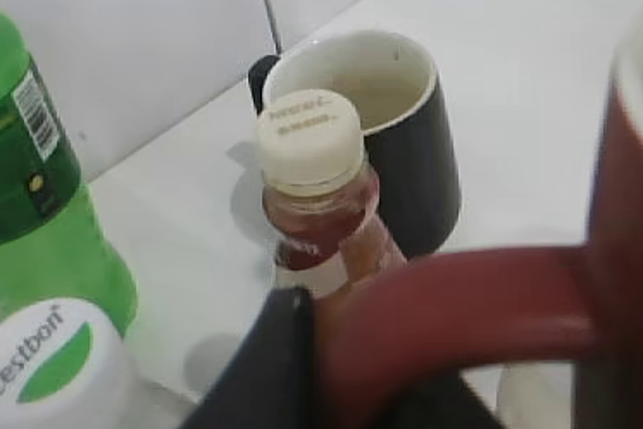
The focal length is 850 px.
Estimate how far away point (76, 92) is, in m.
0.465
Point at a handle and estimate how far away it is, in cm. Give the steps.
Location: (457, 302)
Opposite edges: (433, 257), (470, 368)
Apparent size = √((470 - 433)² + (368 - 257)²) = 117 px
True size ≈ 1.2 cm
Depth = focal length × true size / apparent size = 850 × 1.2 / 117 = 8.7 cm
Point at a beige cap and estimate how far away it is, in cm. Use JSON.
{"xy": [312, 142], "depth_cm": 24.6}
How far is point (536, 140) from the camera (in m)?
0.458
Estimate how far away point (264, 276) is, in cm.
41.4
